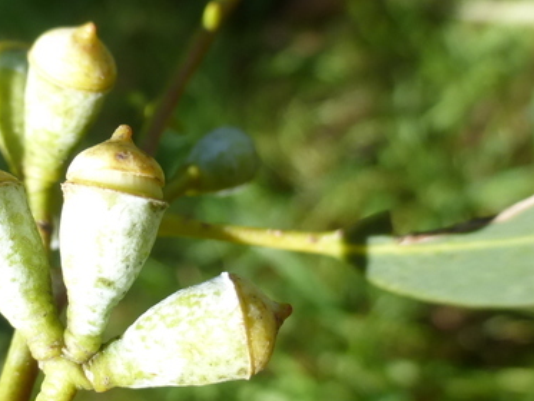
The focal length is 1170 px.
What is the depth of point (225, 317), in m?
0.07
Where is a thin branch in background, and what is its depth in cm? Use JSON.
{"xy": [229, 2], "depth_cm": 10.4}
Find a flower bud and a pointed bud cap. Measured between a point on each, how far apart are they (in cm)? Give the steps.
Flower bud: at (106, 234), depth ≈ 6.7 cm
Pointed bud cap: at (119, 166), depth ≈ 6.7 cm
Gap across the image ≈ 0.4 cm
Depth gap = 6.7 - 6.7 = 0.0 cm
Distance = √(gap across the image² + depth gap²) = √(0.4² + 0.0²) = 0.4 cm
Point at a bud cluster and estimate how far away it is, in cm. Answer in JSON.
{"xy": [90, 226], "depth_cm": 6.7}
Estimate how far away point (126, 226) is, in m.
0.07
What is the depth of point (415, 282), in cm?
9.1
